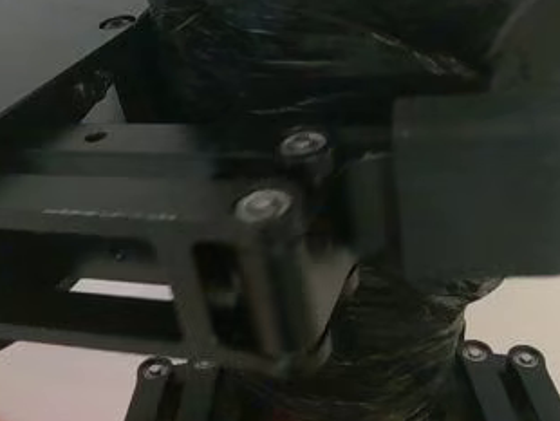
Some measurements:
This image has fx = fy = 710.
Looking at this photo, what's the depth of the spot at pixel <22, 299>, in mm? It's roughly 96 millimeters from the lens.
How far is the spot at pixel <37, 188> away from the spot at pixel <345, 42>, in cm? About 4.0 centimeters.
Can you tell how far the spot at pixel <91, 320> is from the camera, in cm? Estimated at 9.4 centimeters.
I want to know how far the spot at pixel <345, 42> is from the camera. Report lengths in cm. I'd say 8.3 centimeters.
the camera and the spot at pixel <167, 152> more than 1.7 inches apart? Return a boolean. True
